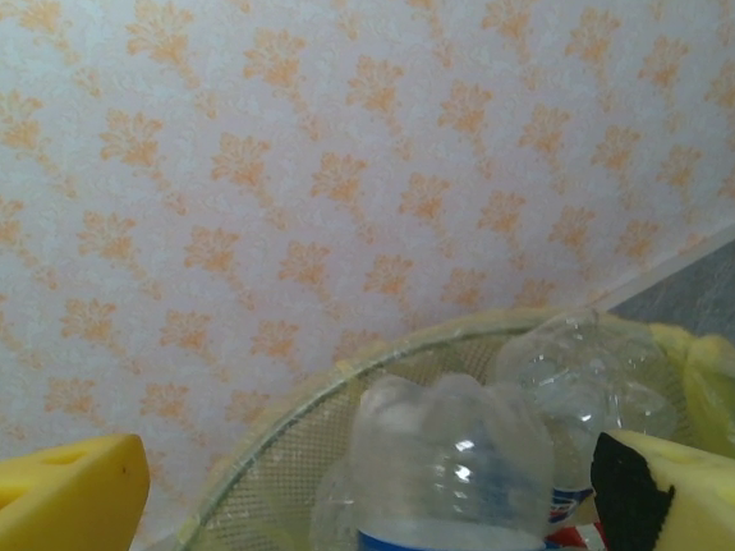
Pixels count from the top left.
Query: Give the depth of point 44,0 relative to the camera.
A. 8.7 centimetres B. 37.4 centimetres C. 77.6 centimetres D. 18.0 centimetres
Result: B
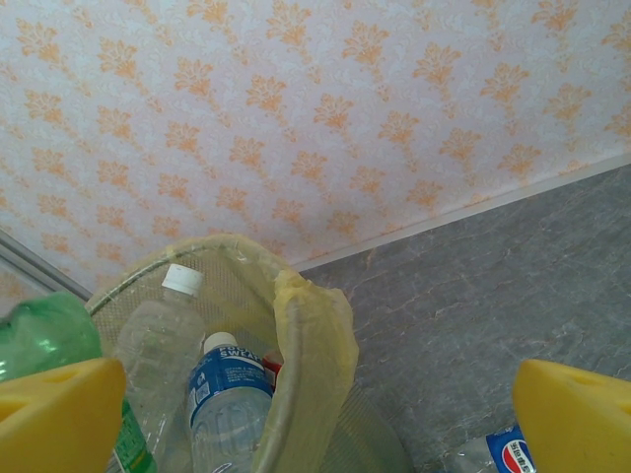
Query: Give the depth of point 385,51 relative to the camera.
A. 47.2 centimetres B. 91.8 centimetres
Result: A
